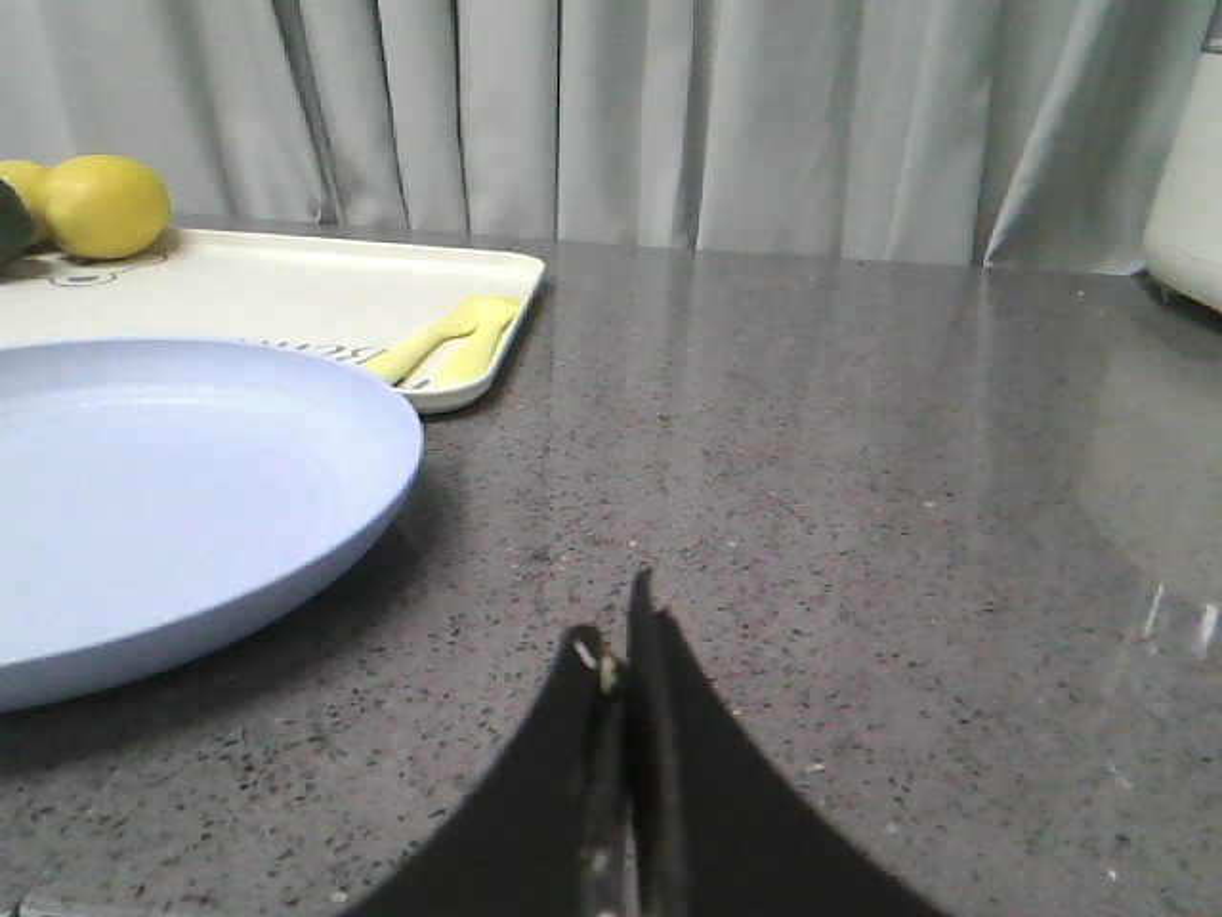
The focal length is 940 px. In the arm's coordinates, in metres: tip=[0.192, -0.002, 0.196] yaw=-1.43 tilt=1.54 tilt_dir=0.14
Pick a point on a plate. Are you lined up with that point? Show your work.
Plate: at (172, 488)
Going straight down, the gripper lands: below the image
Offset right in the image ≈ -0.160 m
Offset up in the image ≈ 0.213 m
Image right, in the arm's axes = (cos(yaw), sin(yaw)) = (cos(-1.43), sin(-1.43)) = (0.140, -0.990)
Image up, in the arm's axes = (-sin(yaw), cos(yaw)) = (0.990, 0.140)
Move = offset right × image right + offset up × image up = -0.160 × (0.140, -0.990) + 0.213 × (0.990, 0.140) = (0.188, 0.188) m
Target = tip + move = (0.192, -0.002) + (0.188, 0.188) = (0.380, 0.186) m
Distance to move = √(0.188² + 0.188²) = 0.266 m
Lined up (within 0.02 m)? 0.266 ≥ 0.02, so no
